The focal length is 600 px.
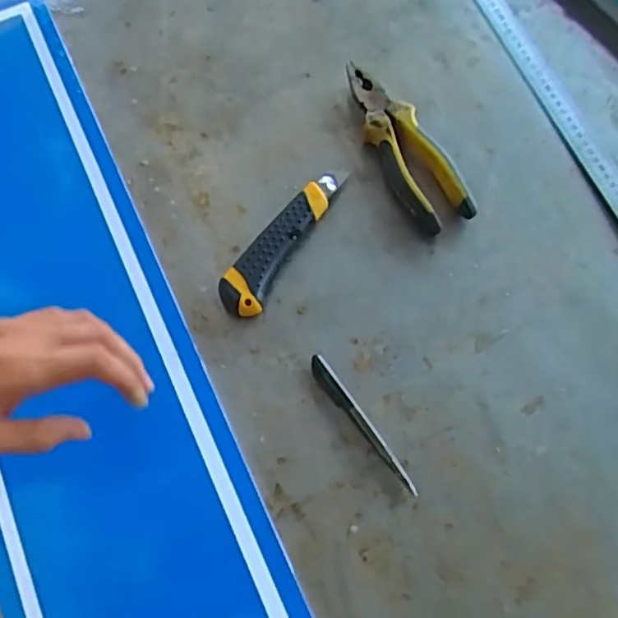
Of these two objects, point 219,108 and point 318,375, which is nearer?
point 318,375

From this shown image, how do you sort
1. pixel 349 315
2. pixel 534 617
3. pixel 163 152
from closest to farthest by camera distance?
pixel 534 617
pixel 349 315
pixel 163 152

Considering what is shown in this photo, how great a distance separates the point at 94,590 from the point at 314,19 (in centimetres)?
70.6

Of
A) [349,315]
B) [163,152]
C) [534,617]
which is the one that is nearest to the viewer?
[534,617]

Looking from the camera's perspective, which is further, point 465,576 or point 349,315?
point 349,315

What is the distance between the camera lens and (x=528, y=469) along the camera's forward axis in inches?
18.36

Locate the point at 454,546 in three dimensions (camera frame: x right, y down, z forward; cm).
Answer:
(10.8, 17.6, 44.8)

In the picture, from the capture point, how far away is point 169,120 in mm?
582

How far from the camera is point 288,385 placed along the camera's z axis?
496mm

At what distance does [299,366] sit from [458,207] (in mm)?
202

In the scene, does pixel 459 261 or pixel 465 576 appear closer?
pixel 465 576

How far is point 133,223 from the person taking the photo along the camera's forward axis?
546 mm

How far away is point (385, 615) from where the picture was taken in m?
0.43

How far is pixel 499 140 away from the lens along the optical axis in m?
0.56

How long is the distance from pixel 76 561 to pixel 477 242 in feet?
2.01

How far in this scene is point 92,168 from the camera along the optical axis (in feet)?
1.86

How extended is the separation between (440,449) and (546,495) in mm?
86

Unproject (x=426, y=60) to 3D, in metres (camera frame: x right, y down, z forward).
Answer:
(0.119, -0.252, 0.610)

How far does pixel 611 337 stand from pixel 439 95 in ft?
0.92

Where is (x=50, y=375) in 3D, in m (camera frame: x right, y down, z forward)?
(-0.151, 0.039, 0.353)

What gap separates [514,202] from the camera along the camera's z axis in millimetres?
549

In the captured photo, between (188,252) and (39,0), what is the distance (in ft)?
1.11

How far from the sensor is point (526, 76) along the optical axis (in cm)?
59.2
